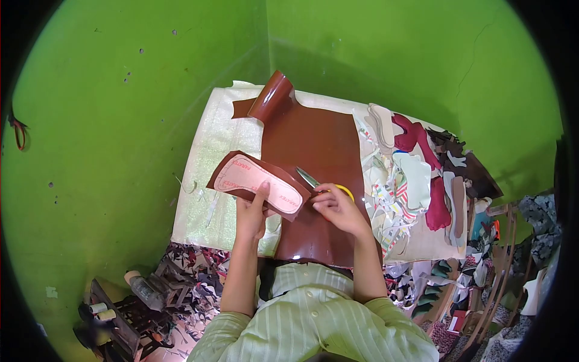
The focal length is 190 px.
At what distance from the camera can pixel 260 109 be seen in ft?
1.681

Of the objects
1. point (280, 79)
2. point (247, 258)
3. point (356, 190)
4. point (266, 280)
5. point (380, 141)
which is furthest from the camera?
point (380, 141)

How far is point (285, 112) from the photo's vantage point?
604 mm

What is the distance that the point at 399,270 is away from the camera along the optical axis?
985 millimetres

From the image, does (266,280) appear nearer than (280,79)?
Yes

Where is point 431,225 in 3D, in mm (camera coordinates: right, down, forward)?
(550, 162, 520)

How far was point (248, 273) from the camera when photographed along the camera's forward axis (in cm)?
33.0

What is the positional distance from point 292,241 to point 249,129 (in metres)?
0.401

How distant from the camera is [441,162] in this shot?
56.4cm

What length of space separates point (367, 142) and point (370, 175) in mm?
126

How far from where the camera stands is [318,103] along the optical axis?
0.642 meters

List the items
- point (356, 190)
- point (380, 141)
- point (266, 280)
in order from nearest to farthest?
point (266, 280)
point (356, 190)
point (380, 141)

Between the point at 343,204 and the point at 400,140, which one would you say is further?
the point at 400,140

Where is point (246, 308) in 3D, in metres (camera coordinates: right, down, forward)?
(-0.081, 0.268, 0.323)

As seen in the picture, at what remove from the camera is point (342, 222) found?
34.8cm

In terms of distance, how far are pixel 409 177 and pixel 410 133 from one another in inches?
8.37

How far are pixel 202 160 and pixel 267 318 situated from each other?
519 millimetres

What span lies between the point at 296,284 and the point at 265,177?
0.244 m

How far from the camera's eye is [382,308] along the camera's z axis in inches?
10.63

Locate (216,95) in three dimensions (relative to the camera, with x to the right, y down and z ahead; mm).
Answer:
(-268, -340, 643)

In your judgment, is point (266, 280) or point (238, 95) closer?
point (266, 280)

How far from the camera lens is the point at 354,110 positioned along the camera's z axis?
644 millimetres

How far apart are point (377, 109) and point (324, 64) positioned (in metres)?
0.559
